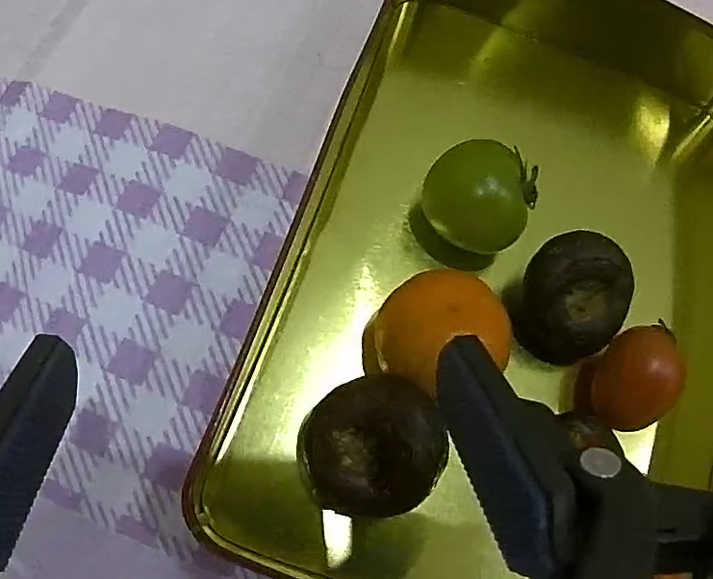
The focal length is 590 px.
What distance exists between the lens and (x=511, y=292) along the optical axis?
20.5 cm

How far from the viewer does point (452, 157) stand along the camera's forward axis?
186 mm

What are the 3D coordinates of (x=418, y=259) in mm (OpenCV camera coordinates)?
(21, -10, 204)

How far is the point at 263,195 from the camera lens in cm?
20.4

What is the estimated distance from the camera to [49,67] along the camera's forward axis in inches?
8.26

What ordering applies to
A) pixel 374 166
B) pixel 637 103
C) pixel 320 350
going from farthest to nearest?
pixel 637 103 → pixel 374 166 → pixel 320 350

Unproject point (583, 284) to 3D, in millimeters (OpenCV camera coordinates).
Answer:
(73, 0, 180)

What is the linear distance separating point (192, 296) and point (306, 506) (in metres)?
0.076

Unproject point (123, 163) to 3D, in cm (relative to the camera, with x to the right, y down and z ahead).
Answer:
(-8.4, -4.5, 19.9)

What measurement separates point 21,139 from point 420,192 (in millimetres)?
154

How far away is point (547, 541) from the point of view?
0.074 meters

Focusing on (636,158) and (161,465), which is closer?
(161,465)

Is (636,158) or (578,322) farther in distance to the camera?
(636,158)

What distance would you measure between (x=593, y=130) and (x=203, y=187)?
163 millimetres

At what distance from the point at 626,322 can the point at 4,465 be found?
0.663ft

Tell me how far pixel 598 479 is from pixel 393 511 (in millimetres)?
88

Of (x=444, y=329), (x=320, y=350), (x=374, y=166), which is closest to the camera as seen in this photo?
(x=444, y=329)

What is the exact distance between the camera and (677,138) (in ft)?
0.790

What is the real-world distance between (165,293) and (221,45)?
10.9cm

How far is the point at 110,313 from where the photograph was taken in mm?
181

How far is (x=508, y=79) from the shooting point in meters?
0.236

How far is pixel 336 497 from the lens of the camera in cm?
15.8

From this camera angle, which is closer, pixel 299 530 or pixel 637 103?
pixel 299 530
